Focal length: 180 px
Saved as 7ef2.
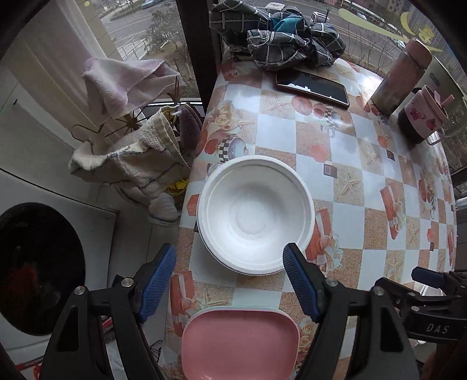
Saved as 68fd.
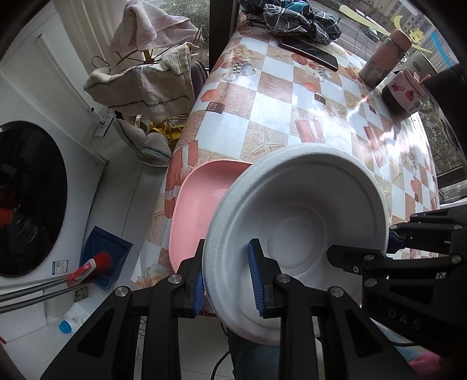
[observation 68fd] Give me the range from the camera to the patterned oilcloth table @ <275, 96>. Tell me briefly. 0.260 metres.
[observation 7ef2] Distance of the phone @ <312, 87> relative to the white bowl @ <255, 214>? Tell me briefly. Around 0.278 metres.
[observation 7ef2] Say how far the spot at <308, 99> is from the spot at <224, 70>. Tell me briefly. 0.180 metres or so.
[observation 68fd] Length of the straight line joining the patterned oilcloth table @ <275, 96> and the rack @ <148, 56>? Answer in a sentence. I'd say 0.398 metres.
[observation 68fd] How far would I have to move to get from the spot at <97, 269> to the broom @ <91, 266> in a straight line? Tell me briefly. Close to 0.046 metres.
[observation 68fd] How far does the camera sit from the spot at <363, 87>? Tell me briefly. Looks like 0.308 metres.
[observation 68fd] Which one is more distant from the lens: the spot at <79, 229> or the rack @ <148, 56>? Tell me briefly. Probably the spot at <79, 229>.
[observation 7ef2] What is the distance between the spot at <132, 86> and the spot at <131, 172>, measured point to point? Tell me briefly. ~0.201 metres
